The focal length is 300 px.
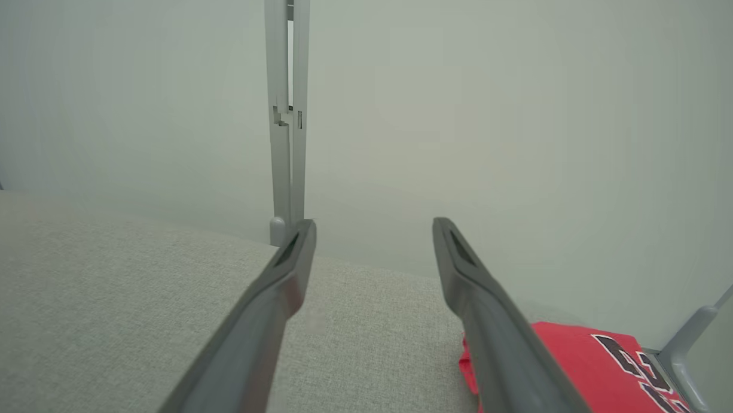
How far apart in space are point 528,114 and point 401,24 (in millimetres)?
272

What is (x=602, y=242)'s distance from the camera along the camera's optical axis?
23.46 inches

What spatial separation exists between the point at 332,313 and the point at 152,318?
0.177m

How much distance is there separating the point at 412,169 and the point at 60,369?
21.79 inches

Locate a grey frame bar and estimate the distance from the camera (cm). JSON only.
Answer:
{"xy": [692, 330], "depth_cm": 62.1}

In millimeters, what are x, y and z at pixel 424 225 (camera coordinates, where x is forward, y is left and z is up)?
(653, -130, -43)

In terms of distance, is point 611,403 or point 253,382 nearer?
point 253,382

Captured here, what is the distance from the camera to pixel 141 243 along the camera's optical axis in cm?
38.3

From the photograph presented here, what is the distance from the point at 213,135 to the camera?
0.655 m

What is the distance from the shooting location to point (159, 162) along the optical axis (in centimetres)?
71.8

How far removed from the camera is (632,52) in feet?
1.473

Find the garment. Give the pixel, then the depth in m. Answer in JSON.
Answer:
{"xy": [585, 367], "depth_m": 0.240}

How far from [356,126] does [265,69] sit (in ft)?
0.688

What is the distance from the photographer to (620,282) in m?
0.627

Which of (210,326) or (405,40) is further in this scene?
(405,40)

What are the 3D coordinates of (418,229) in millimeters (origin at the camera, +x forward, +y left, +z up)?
(663, -118, -52)

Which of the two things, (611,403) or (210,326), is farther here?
(210,326)

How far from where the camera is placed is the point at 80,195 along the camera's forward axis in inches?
32.16

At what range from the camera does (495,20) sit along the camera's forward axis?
1.528 feet
